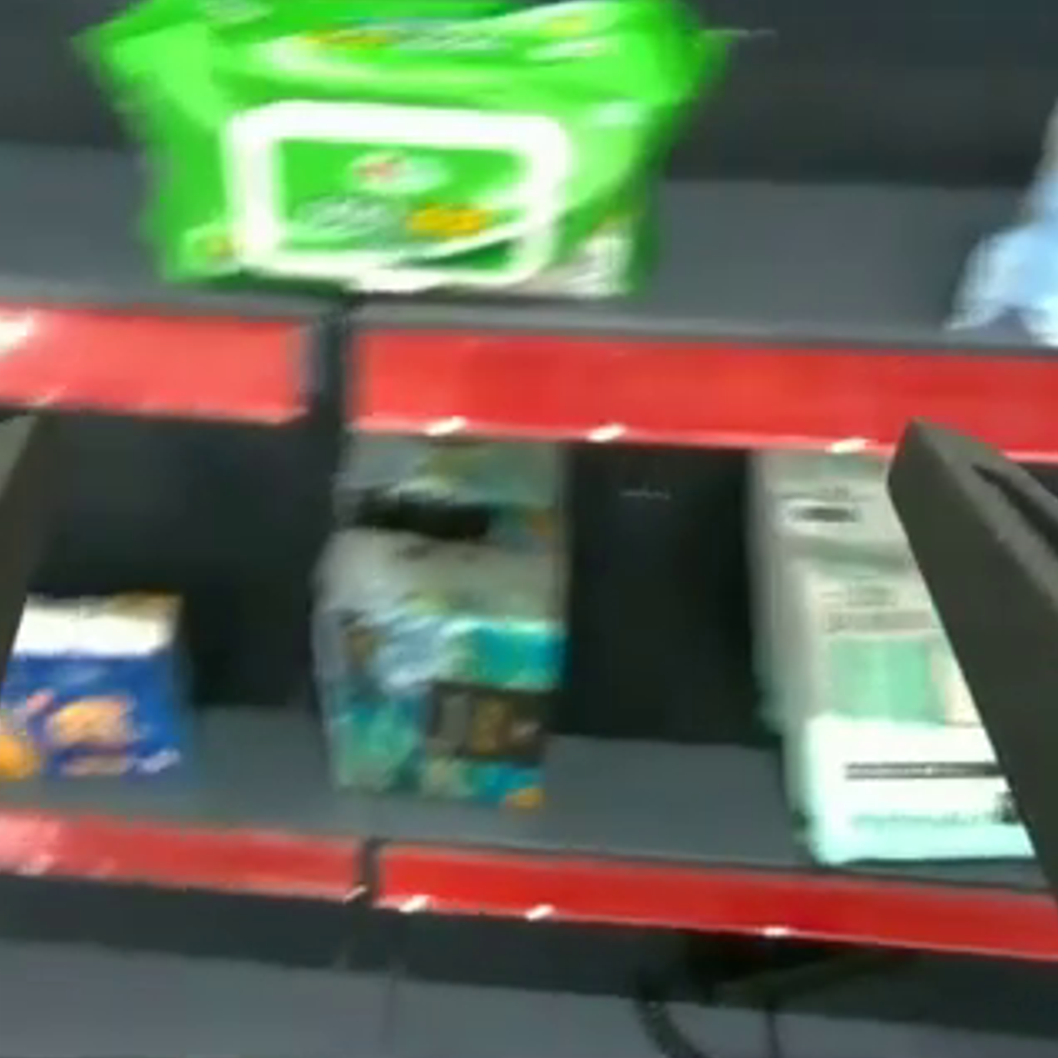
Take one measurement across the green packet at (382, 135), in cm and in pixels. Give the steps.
True size: about 19.6 cm
Opposite edges: (134, 127), (663, 146)
Size in the image = sqrt((663 - 134)^2 + (146 - 127)^2) = 529 px
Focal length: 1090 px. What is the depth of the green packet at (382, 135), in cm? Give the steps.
Depth = focal length * true size / size in the image = 1090 * 19.6 / 529 = 40.4 cm
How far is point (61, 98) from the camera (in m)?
0.59
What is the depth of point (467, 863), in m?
0.69
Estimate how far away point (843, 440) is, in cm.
43.4
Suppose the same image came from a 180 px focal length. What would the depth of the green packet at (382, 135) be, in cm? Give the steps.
Depth = focal length * true size / size in the image = 180 * 19.6 / 529 = 6.7 cm
